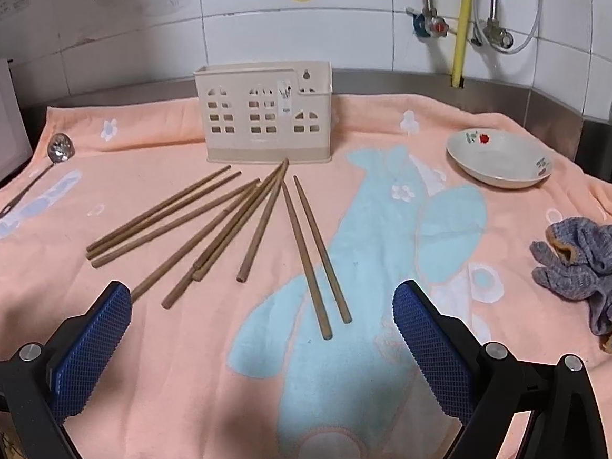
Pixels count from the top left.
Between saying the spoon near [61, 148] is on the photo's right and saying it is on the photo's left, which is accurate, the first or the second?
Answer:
the second
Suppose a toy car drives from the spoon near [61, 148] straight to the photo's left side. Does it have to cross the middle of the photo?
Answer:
no
